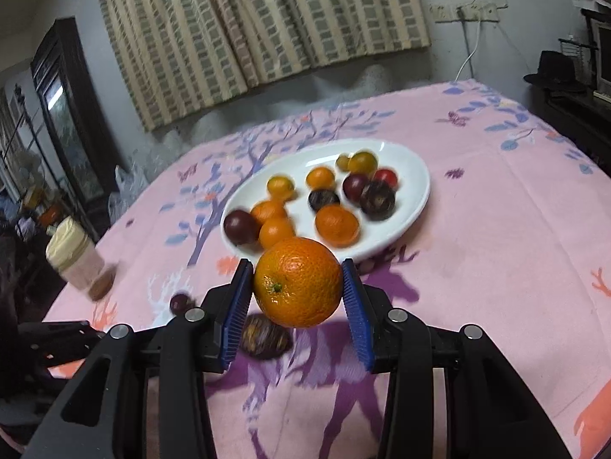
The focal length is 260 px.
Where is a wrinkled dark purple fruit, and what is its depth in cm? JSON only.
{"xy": [376, 202], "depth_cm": 25.3}
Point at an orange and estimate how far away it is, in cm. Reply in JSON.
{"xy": [299, 275], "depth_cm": 10.2}
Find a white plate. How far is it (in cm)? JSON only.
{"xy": [304, 224], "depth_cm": 30.1}
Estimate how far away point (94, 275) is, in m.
0.294
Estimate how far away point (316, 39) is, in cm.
83.7
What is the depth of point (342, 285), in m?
0.112
